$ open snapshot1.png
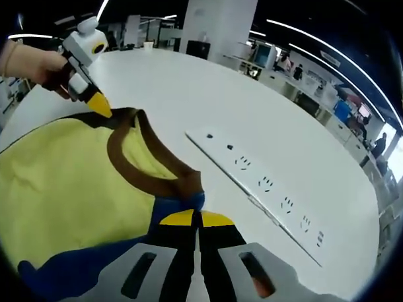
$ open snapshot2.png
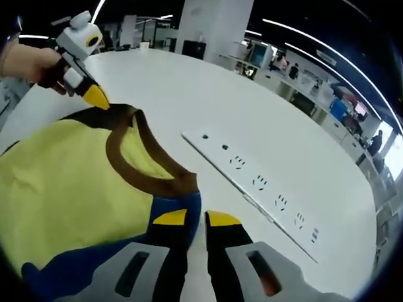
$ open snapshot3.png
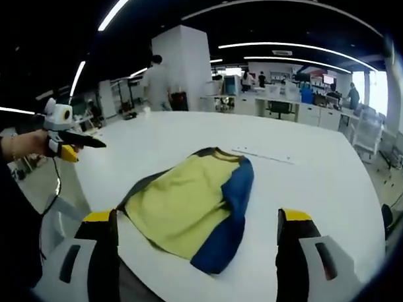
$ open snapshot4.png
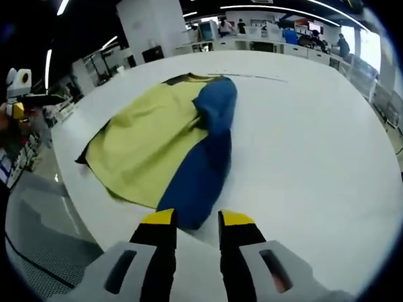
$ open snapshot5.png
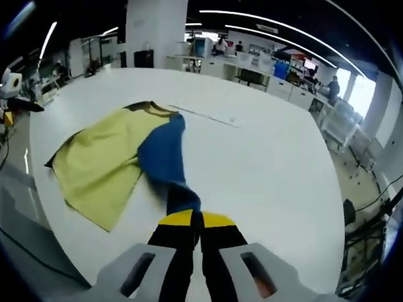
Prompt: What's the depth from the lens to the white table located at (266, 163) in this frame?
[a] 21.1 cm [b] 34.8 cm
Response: b

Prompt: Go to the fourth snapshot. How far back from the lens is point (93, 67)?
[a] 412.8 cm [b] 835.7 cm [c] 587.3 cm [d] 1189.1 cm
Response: a

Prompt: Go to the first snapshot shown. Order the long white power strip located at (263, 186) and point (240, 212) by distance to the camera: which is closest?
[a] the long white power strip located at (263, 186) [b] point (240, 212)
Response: b

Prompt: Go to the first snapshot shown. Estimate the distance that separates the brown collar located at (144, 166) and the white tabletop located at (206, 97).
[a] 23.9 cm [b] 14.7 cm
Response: a

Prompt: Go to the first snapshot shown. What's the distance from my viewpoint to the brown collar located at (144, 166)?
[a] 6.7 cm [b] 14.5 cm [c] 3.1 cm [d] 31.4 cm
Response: b

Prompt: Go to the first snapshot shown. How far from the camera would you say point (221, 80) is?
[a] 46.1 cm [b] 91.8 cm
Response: a

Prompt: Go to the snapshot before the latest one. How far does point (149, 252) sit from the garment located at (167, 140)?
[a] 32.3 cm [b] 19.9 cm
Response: b

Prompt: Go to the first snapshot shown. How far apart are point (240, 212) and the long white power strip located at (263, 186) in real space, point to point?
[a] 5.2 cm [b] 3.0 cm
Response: a

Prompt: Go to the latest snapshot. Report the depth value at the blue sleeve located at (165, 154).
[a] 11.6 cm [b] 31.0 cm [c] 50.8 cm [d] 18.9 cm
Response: b

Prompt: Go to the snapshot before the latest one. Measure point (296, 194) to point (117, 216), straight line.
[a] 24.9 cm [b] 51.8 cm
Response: a

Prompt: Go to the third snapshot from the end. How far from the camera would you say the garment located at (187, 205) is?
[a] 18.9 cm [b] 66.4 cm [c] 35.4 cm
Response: c

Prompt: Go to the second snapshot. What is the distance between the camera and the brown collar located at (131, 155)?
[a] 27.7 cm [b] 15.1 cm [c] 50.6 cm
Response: b

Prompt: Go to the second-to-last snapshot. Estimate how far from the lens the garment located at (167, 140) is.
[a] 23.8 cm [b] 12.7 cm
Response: a

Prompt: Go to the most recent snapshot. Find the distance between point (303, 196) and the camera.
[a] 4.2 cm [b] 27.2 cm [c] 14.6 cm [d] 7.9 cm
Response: b

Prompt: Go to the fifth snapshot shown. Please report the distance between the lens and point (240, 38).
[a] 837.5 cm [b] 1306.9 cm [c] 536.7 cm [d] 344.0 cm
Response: c

